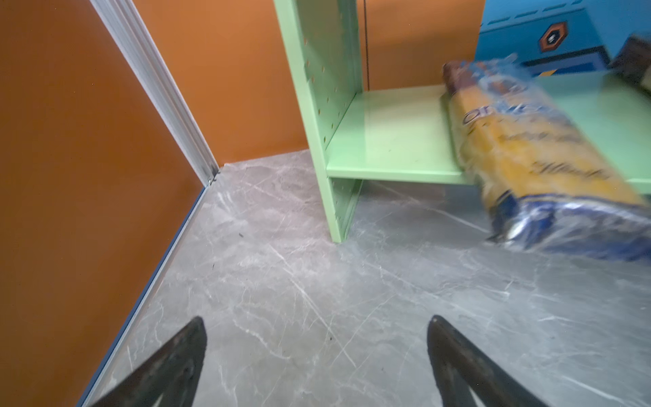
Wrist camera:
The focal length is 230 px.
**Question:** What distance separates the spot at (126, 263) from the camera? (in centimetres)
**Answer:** 36.4 cm.

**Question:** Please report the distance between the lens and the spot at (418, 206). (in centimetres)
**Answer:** 34.0 cm.

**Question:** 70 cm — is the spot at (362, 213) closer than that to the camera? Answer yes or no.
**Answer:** Yes.

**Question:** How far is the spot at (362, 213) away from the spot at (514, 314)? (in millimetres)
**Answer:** 199 mm.

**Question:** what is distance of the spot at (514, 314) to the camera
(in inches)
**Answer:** 8.6 in.

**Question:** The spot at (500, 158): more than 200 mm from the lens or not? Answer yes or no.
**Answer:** No.

